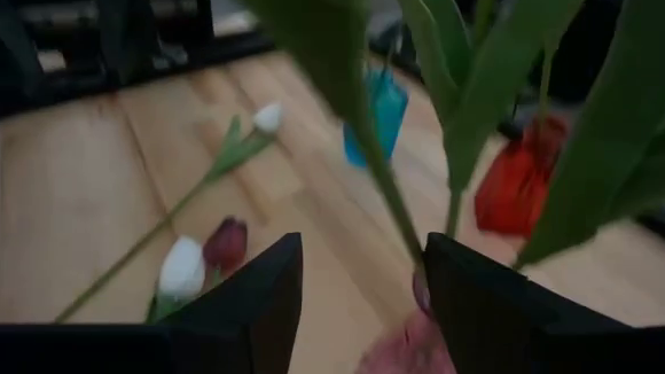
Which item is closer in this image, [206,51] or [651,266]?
[651,266]

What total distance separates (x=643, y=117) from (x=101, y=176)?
0.44 meters

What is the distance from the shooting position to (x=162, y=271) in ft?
0.94

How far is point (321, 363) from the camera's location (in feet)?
0.86

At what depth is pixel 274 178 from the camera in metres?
0.40

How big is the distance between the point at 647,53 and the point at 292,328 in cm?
9.9

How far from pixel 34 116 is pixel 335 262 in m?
0.44

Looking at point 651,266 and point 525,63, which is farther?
point 651,266

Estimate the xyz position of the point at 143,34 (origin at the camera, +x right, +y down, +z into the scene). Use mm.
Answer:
(-132, -106, 256)

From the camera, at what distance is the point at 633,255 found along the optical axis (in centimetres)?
33.5

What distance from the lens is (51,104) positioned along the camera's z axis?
1.577 feet

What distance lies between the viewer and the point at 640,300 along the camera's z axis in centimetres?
30.4

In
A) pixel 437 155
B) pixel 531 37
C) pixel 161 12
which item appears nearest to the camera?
pixel 531 37

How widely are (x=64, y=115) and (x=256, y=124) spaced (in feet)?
0.83

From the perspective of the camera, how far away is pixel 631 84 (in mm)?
80

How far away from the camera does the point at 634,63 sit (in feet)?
0.26

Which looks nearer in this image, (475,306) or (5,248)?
(475,306)

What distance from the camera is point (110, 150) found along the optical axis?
0.42m

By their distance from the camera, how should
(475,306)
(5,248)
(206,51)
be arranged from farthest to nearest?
(206,51)
(5,248)
(475,306)

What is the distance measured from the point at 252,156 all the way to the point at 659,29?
381 mm

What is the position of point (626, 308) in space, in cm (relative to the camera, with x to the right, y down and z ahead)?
(23.8, 9.8, 29.8)

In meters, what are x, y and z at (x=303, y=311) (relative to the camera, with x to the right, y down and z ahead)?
(-0.023, 0.097, 0.290)

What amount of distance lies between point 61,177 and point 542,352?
46.5 cm
